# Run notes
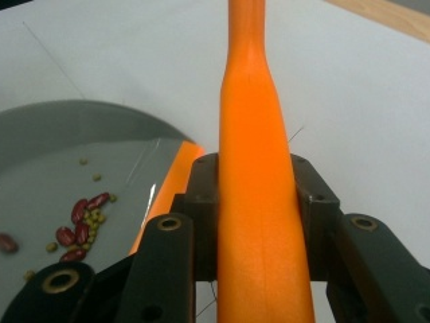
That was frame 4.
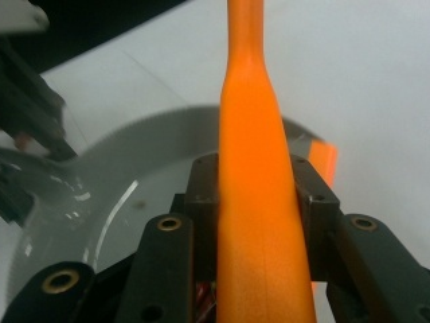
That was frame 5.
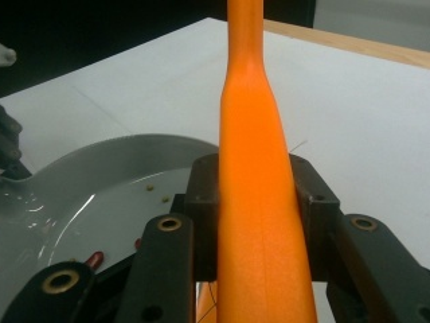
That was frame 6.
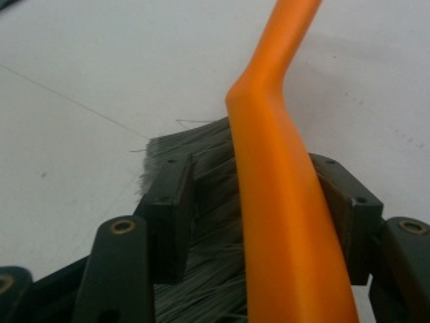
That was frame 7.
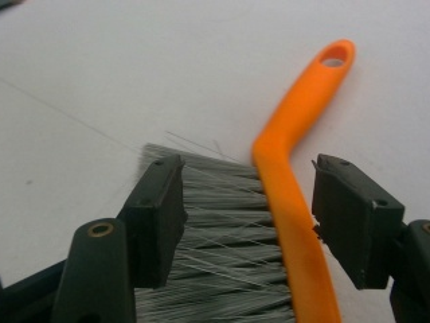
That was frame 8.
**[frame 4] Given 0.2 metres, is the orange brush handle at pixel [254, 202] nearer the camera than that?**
Yes

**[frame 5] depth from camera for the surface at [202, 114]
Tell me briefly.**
The depth is 0.205 metres.

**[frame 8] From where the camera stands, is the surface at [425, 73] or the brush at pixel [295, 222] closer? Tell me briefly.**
Looks like the brush at pixel [295, 222].

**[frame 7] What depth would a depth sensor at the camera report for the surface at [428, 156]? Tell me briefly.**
About 0.128 metres from the camera.

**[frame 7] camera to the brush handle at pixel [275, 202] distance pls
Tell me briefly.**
The depth is 0.078 metres.

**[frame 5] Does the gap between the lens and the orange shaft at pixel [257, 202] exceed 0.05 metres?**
Yes

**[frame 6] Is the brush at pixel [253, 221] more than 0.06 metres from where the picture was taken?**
Yes

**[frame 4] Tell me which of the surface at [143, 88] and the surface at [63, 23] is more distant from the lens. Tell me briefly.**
The farther one is the surface at [63, 23].

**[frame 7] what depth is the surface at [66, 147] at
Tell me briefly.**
The depth is 0.175 metres.

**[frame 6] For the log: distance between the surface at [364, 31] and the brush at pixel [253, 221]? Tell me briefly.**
1.750 metres or so.

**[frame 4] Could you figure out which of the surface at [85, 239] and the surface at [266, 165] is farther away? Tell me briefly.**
Probably the surface at [85, 239].

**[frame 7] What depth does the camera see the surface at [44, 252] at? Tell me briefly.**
That's 0.141 metres.

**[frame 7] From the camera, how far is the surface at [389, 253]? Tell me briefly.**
Around 0.063 metres.

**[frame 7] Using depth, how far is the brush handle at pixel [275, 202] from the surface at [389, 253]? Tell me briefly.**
It comes to 0.029 metres.

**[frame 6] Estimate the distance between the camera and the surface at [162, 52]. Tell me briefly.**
I'd say 0.454 metres.

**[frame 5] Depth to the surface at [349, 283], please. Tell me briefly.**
Roughly 0.065 metres.

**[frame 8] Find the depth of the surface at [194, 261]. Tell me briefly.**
Estimated at 0.117 metres.

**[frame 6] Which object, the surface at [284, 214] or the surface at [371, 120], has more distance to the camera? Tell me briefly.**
That's the surface at [371, 120].

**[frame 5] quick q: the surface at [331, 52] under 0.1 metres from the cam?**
No

